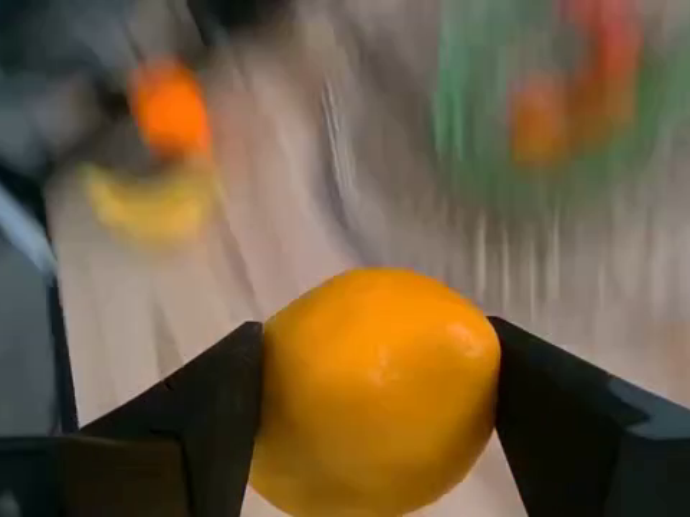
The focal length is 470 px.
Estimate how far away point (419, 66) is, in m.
0.429
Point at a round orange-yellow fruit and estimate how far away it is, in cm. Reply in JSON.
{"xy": [375, 387], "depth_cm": 8.4}
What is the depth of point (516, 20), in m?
0.401
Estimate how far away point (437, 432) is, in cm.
8.5
